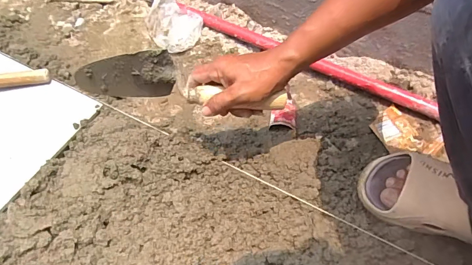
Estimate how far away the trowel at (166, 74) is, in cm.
46.8
